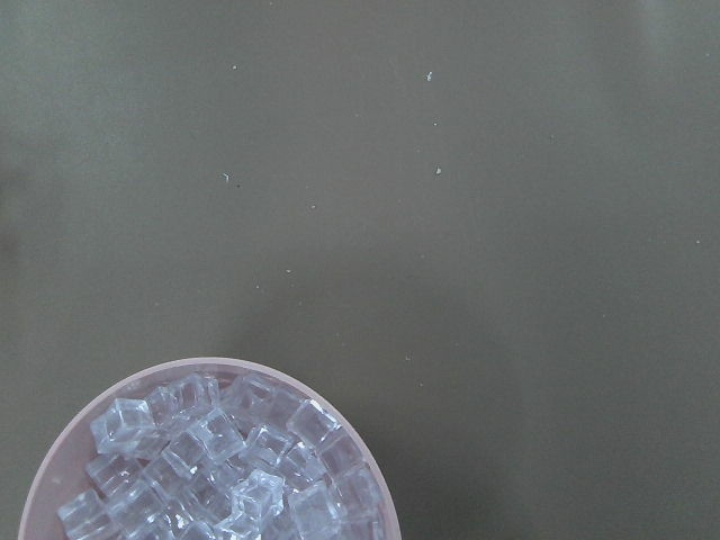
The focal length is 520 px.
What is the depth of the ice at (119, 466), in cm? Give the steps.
Physical size ≈ 2.6 cm
Opposite edges: (95, 483), (133, 458)
Apparent size = √((133 − 95)² + (483 − 458)²) = 45 px
Distance = focal length × physical size ÷ apparent size = 520 × 2.6 ÷ 45 = 30.0 cm
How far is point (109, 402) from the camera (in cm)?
27.8
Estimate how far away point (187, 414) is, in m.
0.29
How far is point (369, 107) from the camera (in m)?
0.38
